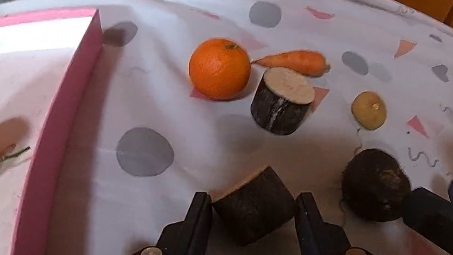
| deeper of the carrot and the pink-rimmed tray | The carrot. |
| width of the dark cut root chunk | 0.03 metres. |
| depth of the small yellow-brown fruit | 0.19 metres. |
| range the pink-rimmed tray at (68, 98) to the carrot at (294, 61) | 0.16 metres. |
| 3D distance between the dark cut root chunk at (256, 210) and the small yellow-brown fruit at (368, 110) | 0.13 metres. |
